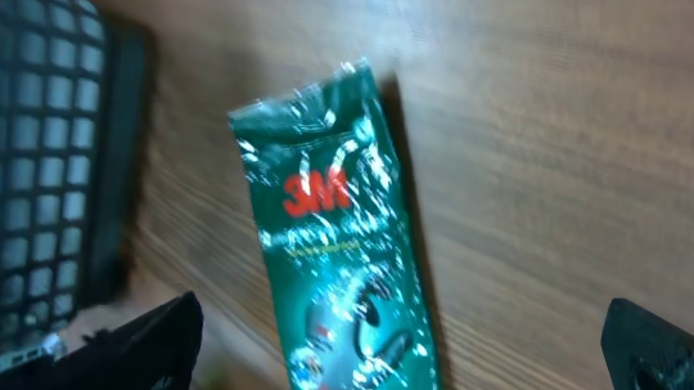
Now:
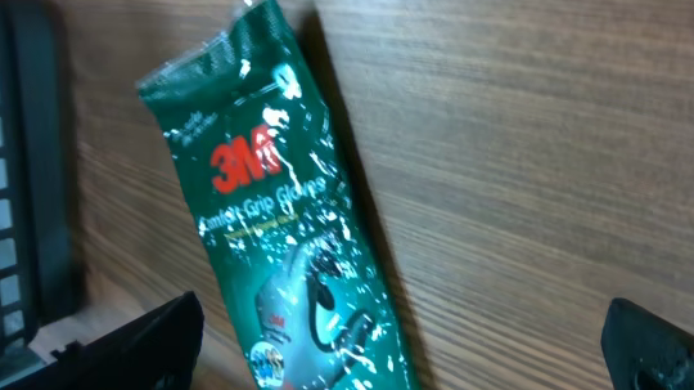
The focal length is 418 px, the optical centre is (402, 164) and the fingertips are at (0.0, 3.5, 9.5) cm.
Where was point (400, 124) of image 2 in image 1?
[457, 183]
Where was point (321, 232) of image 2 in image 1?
[378, 261]
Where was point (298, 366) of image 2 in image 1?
[336, 373]
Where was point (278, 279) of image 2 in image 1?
[330, 296]
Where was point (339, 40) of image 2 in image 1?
[414, 107]
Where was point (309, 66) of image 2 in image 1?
[387, 124]
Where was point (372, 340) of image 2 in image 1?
[408, 357]
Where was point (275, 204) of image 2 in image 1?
[340, 231]
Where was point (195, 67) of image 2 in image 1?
[285, 108]
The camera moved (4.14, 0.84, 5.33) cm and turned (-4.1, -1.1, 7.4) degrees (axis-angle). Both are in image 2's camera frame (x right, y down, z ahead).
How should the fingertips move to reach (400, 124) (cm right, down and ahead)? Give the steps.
Same point in image 1: (457, 183)
Lens distortion: small
With the camera's turn undone = (457, 183) rotated by (4.1, 1.1, -7.4) degrees = (465, 145)
Disparity in x = 465 - 400 = 65 px
Pixels from centre = 465 - 402 = 63 px
Depth = (focal length * move right - pixels from centre * move ahead) / disparity = (418 * 4.14 - 63 * 5.33) / 65 = (1730.52 - 335.79) / 65 = 1394.73 / 65 = 21.5 cm
Right of the camera = (x - centre x) * depth / focal length = (400 - 402) * 21.5 / 418 = -0.1 cm
Down from the camera = (y - centre y) * depth / focal length = (124 - 164) * 21.5 / 418 = -2.1 cm
From the fingertips = (right, down, depth) - fingertips = (-0.1, -2.1, 21.5) - (0.0, 3.5, 9.5) = (-0.1, -5.6, 12.0) cm
Between the fingers? no
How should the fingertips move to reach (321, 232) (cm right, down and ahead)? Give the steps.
Same point in image 1: (378, 261)
Lens distortion: small
With the camera's turn undone = (378, 261) rotated by (4.1, 1.1, -7.4) degrees = (397, 232)
Disparity in x = 397 - 321 = 76 px
Pixels from centre = 397 - 402 = -5 px
Depth = (focal length * move right - pixels from centre * move ahead) / disparity = (418 * 4.14 - (-5) * 5.33) / 76 = (1730.52 - (-26.65)) / 76 = 1757.17 / 76 = 23.1 cm
Right of the camera = (x - centre x) * depth / focal length = (321 - 402) * 23.1 / 418 = -4.5 cm
Down from the camera = (y - centre y) * depth / focal length = (232 - 164) * 23.1 / 418 = 3.8 cm
From the fingertips = (right, down, depth) - fingertips = (-4.5, 3.8, 23.1) - (0.0, 3.5, 9.5) = (-4.5, 0.3, 13.6) cm
Between the fingers? no
